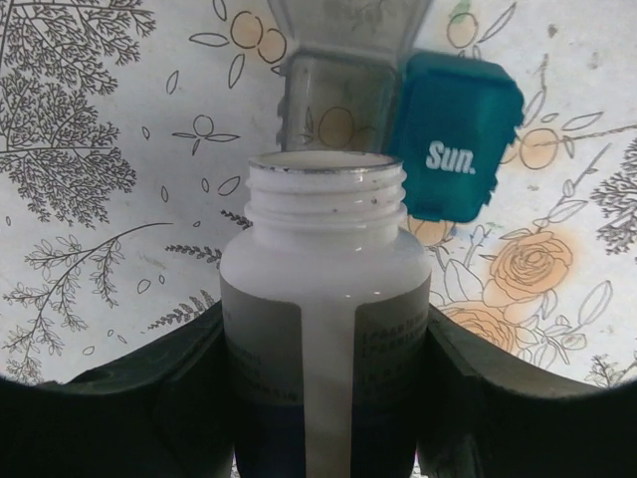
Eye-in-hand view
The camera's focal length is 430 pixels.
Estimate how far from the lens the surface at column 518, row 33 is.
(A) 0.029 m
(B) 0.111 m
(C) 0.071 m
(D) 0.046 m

B

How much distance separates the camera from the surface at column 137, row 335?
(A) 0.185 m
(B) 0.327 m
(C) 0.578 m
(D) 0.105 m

A

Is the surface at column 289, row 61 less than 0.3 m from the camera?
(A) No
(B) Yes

B

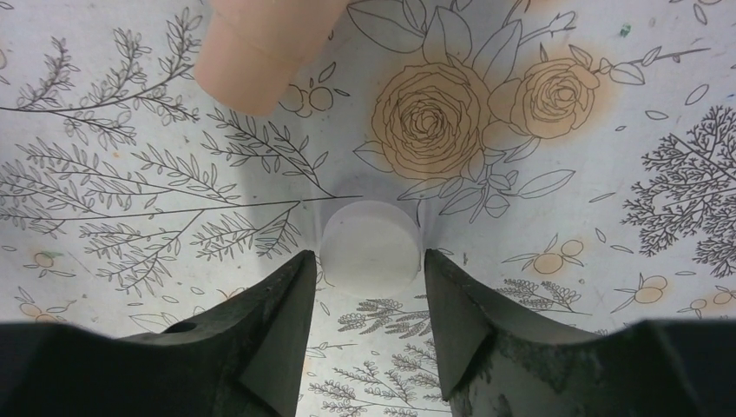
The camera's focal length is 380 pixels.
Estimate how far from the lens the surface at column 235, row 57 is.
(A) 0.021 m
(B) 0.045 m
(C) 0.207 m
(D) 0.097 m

D

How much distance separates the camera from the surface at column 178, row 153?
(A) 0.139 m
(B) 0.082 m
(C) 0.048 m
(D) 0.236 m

A

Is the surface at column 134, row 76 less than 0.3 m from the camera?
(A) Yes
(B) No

A

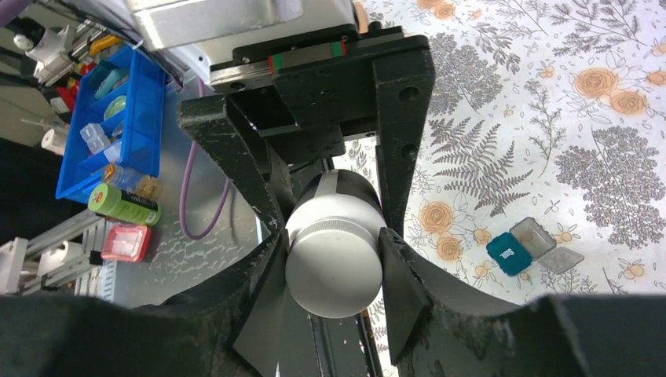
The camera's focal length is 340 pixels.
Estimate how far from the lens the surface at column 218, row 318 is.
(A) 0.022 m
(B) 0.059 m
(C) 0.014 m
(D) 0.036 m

B

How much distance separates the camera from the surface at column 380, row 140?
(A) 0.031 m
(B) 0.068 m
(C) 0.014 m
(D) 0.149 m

D

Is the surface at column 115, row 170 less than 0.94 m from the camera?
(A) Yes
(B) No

A

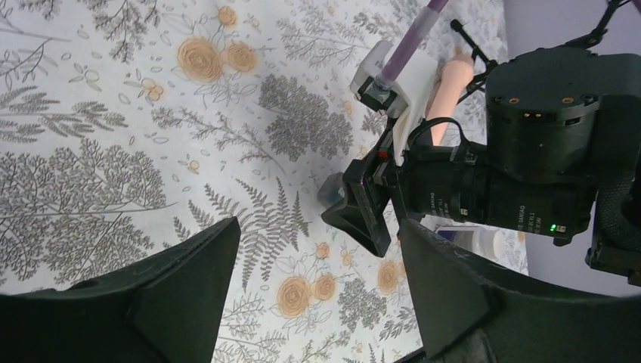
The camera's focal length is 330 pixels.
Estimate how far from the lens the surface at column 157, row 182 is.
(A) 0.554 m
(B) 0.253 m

B

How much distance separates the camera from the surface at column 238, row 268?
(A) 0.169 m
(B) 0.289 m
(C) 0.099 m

B

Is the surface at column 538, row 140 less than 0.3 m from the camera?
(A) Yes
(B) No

A

